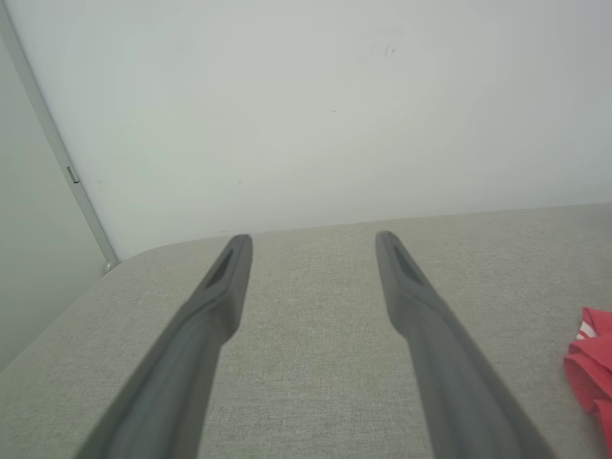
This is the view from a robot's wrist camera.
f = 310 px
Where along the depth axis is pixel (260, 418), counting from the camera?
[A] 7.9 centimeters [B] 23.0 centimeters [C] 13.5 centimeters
B
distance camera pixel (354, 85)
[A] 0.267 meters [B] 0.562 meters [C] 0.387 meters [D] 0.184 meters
B
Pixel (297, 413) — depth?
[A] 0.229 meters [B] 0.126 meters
A
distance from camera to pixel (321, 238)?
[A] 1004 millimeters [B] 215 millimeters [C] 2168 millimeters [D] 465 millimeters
D
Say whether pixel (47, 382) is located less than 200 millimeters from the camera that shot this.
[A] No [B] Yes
A
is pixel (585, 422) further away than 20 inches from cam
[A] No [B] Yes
A
